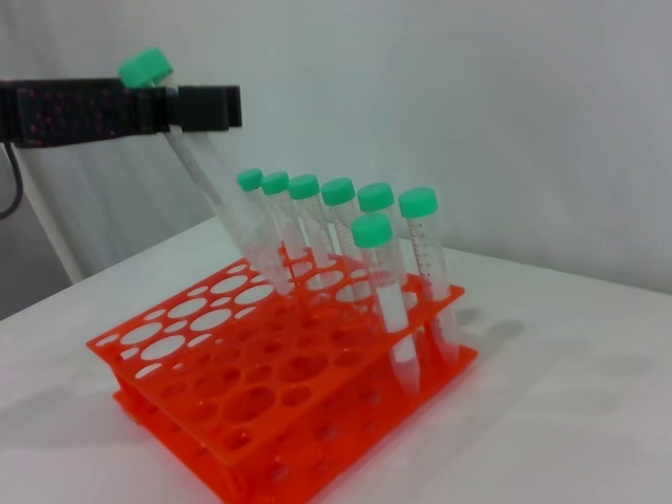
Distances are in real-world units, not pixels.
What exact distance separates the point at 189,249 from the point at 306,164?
169mm

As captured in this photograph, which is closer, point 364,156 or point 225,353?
point 225,353

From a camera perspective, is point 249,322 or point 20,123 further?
point 249,322

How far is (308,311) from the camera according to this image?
1.362 feet

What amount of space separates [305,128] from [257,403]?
1.243 ft

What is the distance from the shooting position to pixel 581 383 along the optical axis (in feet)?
1.223

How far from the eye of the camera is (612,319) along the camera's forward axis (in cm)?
42.0

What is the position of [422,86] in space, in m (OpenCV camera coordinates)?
(0.065, -0.137, 0.521)

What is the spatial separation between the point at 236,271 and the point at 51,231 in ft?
3.688

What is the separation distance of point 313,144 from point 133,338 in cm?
29.0

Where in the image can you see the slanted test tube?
(226, 201)

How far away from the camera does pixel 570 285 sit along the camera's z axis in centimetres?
47.0

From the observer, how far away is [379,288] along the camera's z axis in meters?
0.353

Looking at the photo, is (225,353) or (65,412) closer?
(225,353)

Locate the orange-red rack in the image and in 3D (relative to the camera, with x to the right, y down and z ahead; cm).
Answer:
(201, 362), at (-8.8, 6.8, 39.4)

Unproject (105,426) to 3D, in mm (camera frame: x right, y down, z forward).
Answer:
(-167, 122, 450)

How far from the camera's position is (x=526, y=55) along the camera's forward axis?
17.44 inches

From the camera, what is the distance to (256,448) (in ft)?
1.014

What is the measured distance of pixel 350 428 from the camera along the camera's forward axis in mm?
369
